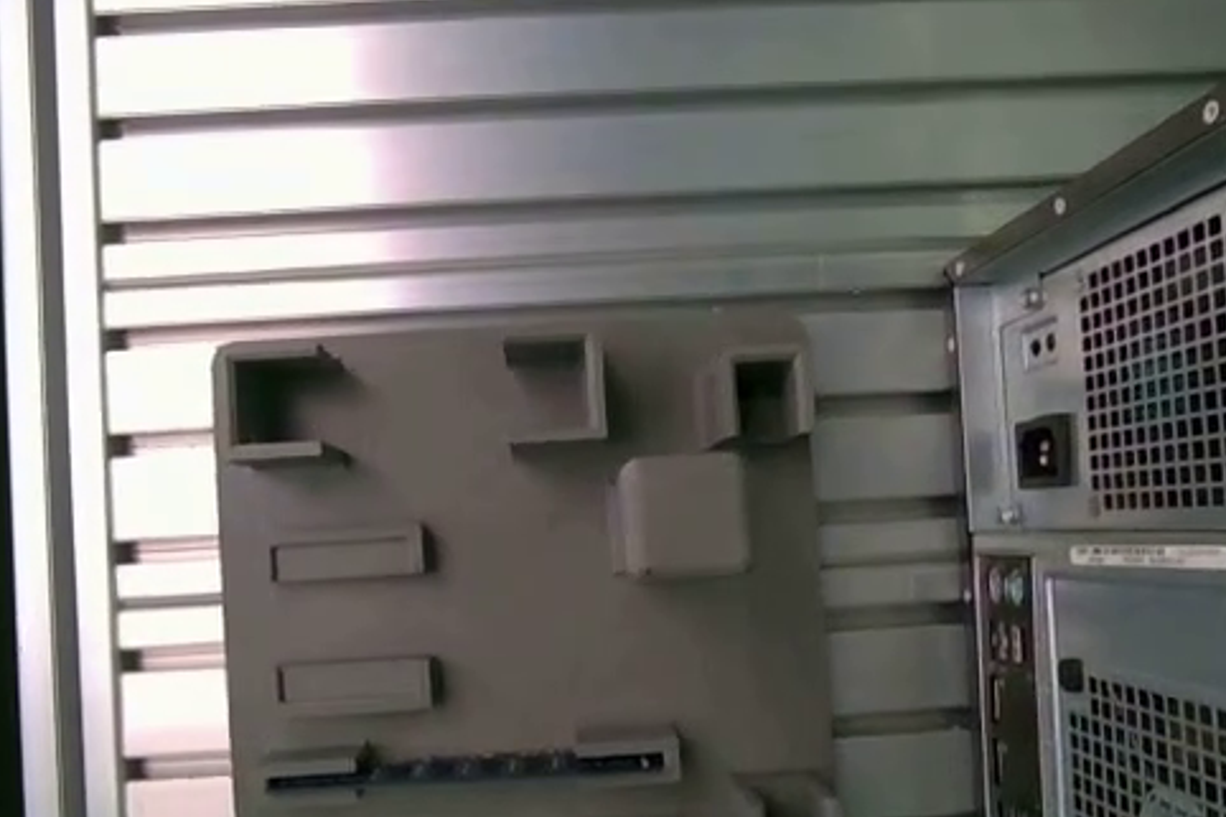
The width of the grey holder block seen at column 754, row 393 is 4.0 cm.
